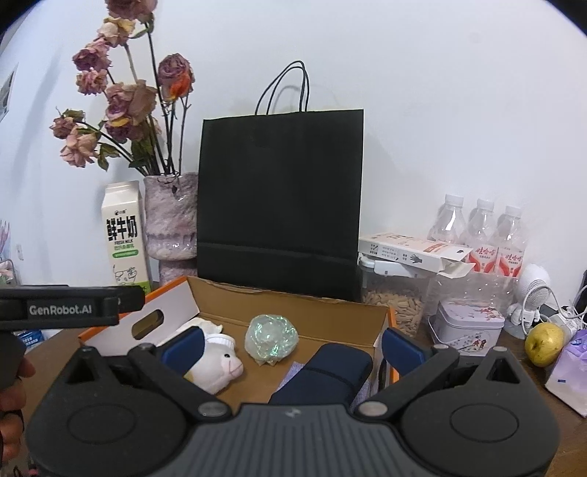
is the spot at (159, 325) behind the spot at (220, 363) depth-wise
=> Yes
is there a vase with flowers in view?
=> Yes, a vase of dried-looking pink flowers stands at the back left.
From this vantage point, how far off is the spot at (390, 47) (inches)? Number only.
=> 13.5
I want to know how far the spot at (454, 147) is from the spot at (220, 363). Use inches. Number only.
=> 18.7
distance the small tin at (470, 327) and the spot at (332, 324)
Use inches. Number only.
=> 8.0
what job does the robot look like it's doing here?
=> It looks like it's picking or sorting items in an open cardboard box, though a still can't confirm which.
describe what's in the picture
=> A black two-fingered gripper with blue pads is in front of an open cardboard box of mixed items, with a black paper bag, a flower vase, a carton, plastic bottles and a small tin behind it on a table.
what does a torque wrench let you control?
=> How tightly a fastener is turned
